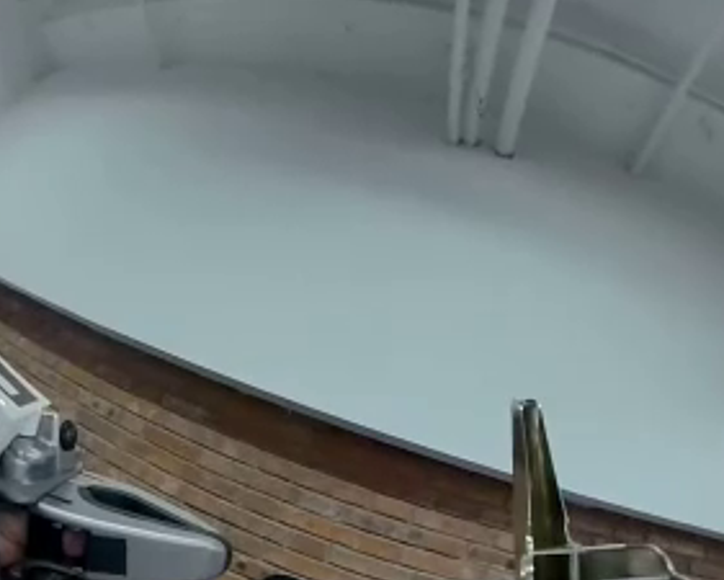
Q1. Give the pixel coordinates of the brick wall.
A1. (207, 447)

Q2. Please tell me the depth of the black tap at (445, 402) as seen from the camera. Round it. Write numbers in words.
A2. not found

